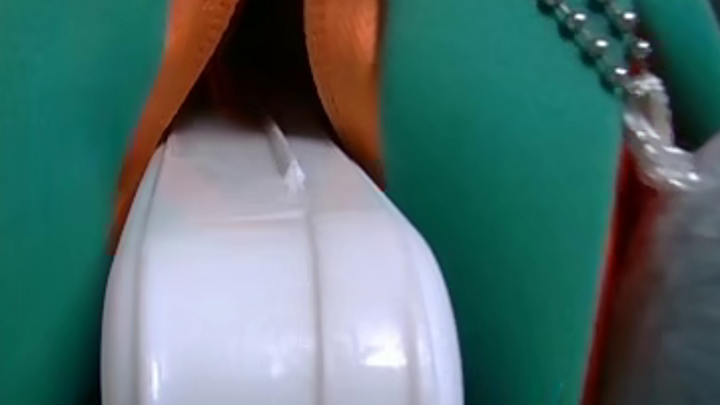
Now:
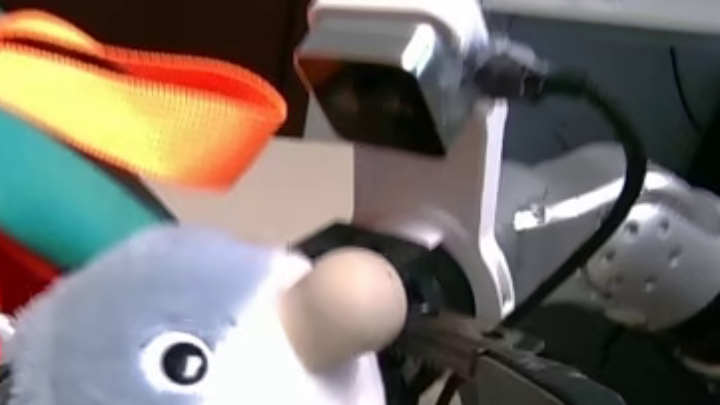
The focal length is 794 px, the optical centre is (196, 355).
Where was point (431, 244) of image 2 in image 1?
out of view
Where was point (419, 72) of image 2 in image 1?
out of view
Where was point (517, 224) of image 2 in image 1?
out of view
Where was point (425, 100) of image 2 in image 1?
out of view
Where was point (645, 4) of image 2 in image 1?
out of view
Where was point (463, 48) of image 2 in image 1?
out of view
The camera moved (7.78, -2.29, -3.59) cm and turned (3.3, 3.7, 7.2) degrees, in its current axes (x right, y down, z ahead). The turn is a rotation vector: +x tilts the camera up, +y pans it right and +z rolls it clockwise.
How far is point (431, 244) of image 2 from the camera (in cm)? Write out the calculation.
Match in image 1: out of view, so can't triangulate
Depth by eye: about 24.4 cm
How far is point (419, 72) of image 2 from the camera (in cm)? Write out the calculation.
Match in image 1: out of view, so can't triangulate
Depth by eye: about 19.9 cm
